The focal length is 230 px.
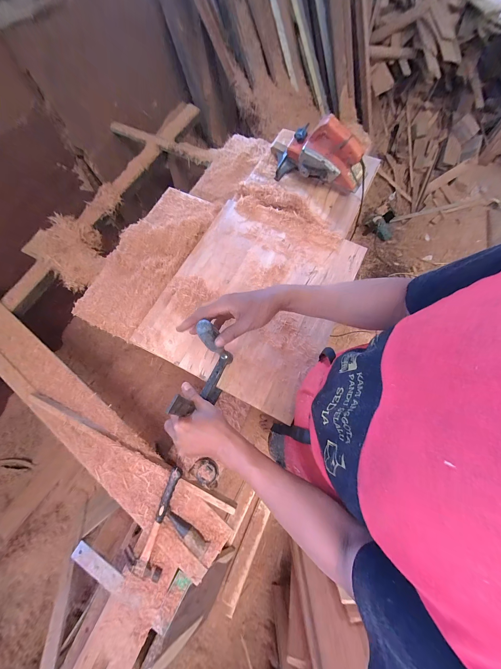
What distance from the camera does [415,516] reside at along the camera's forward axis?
164 mm

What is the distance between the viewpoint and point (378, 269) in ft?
5.88

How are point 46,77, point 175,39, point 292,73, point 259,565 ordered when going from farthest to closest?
point 292,73 > point 175,39 > point 259,565 > point 46,77

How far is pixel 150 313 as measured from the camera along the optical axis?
61.6cm

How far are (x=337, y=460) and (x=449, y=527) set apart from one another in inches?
5.22

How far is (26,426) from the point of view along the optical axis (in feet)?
4.49

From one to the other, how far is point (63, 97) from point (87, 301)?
3.401ft

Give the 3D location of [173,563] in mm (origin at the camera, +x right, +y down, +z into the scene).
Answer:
(-201, 603, 609)

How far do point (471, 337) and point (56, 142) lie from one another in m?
1.59

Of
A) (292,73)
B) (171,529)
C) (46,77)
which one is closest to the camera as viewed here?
(171,529)

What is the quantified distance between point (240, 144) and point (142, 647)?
167.6cm

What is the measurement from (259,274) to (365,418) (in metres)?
0.47

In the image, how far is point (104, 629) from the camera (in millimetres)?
576

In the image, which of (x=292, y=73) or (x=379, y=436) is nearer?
(x=379, y=436)

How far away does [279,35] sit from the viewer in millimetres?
1354

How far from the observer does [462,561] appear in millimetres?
137

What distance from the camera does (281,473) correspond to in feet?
1.17

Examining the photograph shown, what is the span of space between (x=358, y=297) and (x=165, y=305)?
457 mm

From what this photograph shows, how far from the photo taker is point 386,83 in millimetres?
1854

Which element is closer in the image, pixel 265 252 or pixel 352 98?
pixel 265 252

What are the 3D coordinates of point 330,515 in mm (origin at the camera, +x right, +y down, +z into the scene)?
(110, 248, 314)

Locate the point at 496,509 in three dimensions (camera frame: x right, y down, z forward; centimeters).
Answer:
(14.0, 10.0, 12.9)

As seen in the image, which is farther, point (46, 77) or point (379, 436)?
point (46, 77)
